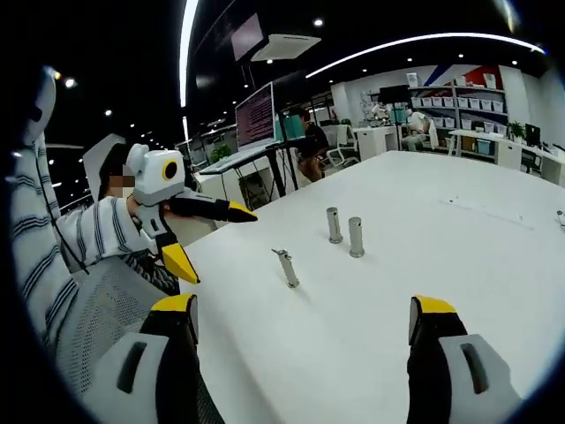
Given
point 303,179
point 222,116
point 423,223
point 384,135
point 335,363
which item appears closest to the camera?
point 335,363

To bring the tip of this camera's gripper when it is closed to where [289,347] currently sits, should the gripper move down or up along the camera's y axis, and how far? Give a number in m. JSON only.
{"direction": "down", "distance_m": 0.087}

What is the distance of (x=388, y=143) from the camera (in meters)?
3.276

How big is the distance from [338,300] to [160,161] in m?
0.286

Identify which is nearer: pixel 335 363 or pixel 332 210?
pixel 335 363

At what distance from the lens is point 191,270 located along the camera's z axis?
13.5cm

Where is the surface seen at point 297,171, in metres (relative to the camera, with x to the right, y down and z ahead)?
(0.049, -0.568, 2.347)

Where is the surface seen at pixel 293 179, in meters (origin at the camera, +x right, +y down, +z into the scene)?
(-0.006, -0.404, 2.044)

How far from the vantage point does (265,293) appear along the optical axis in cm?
26.4

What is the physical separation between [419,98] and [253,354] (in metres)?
5.824

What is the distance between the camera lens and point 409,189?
0.459m

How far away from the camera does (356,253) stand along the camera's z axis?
28.6cm

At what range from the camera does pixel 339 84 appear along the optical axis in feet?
15.981

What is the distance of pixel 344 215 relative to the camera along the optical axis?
16.48 inches

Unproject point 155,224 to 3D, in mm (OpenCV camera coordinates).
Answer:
(-155, 9, 168)

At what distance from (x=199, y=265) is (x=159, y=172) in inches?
10.11

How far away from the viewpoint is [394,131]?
3178 mm

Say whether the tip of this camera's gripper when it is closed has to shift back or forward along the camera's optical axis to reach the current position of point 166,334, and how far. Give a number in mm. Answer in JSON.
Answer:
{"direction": "back", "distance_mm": 49}

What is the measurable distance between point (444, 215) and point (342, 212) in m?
0.244

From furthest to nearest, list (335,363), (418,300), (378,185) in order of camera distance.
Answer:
(378,185) → (335,363) → (418,300)

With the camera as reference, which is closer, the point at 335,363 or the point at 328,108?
the point at 335,363

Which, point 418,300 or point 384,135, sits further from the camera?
point 384,135

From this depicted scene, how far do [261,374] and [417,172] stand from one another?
2.350 feet

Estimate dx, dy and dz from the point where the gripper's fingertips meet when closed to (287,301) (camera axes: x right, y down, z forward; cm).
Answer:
(-1.3, 5.6, 11.5)

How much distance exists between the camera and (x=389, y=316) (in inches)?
6.92

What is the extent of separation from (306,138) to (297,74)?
2.296ft

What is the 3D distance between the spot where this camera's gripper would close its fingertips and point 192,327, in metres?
0.081
